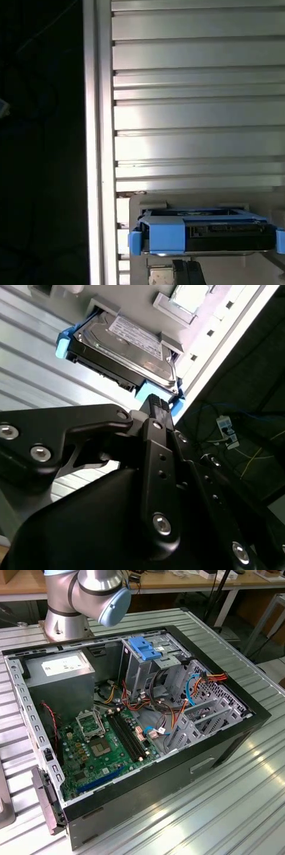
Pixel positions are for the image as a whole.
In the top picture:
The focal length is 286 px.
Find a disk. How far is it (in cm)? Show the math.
Position in the image: (221, 236)
Endpoints: (130, 232), (282, 230)
Span in the image = √((282 - 130)² + (232 - 230)²) = 152 px
Actual span ≈ 11.0 cm
Depth = focal length · actual span / span in the image = 286 · 11.0 / 152 = 20.7 cm
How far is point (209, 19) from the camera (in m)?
0.378
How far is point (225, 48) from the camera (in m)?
0.376
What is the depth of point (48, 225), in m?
1.191
